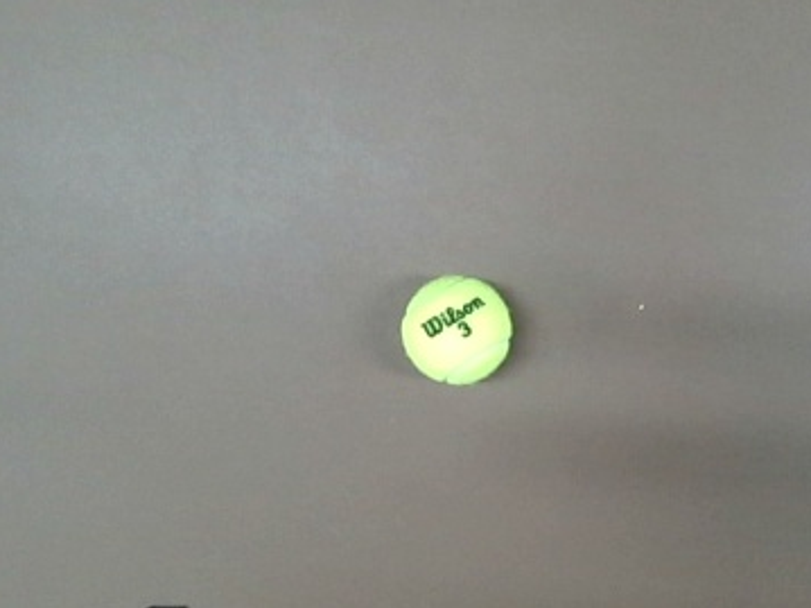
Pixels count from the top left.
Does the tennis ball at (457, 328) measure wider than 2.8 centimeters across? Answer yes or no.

yes

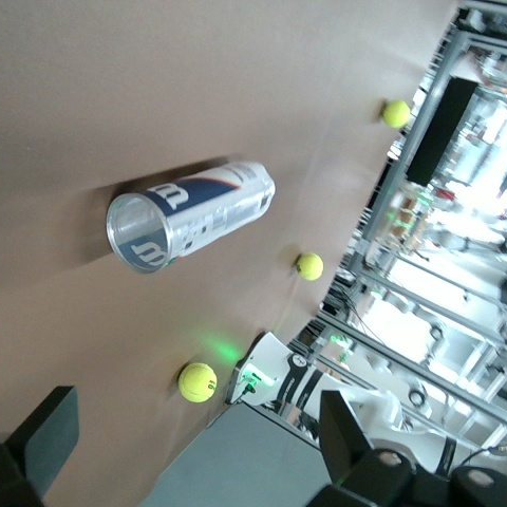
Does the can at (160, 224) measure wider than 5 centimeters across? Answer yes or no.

yes

